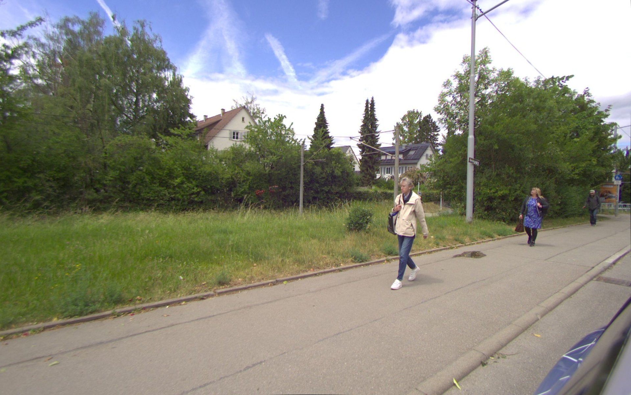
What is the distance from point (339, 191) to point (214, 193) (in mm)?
13523

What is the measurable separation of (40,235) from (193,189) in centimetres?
2156

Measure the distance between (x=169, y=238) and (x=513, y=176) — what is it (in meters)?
14.3

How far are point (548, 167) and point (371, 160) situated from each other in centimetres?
3624

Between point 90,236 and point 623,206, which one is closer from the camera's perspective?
point 90,236

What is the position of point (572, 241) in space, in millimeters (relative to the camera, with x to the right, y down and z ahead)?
(8347, 1460, 10411)

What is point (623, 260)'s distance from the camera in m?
7.77

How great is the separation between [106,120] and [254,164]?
1430 centimetres

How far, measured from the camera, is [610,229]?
47.5ft

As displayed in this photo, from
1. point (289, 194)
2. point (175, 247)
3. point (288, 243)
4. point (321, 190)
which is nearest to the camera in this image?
point (175, 247)

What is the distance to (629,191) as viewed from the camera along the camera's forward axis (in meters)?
35.6

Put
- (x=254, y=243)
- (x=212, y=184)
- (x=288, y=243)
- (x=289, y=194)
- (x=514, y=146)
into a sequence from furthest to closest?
(x=289, y=194)
(x=212, y=184)
(x=514, y=146)
(x=288, y=243)
(x=254, y=243)

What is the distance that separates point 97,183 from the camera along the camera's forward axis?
83.7 feet

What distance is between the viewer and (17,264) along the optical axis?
463cm

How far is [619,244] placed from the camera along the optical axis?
388 inches

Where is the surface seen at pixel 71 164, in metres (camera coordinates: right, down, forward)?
(-17.67, -2.08, 24.02)

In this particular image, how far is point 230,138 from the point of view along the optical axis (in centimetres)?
4415

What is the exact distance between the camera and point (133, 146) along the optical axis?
26412 mm

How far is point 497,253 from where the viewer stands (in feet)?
26.3

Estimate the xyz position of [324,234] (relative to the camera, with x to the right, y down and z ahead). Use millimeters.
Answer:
(310, 940, 7876)

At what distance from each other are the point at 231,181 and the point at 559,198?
2437cm

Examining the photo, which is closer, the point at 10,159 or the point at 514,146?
the point at 514,146
